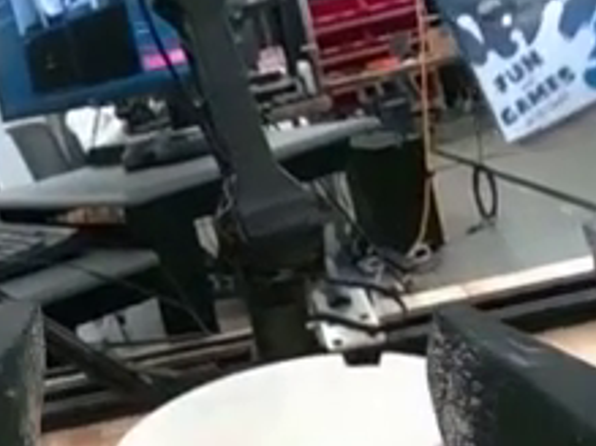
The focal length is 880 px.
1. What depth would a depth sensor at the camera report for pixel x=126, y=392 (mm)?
776 millimeters
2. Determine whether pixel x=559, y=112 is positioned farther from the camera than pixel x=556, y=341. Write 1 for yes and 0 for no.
0
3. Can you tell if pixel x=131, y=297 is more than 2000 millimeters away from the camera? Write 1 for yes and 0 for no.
0
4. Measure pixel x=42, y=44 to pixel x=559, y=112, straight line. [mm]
1137 millimeters
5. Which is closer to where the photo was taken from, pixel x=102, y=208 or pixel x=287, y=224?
pixel x=287, y=224
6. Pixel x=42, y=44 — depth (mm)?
1449 millimeters
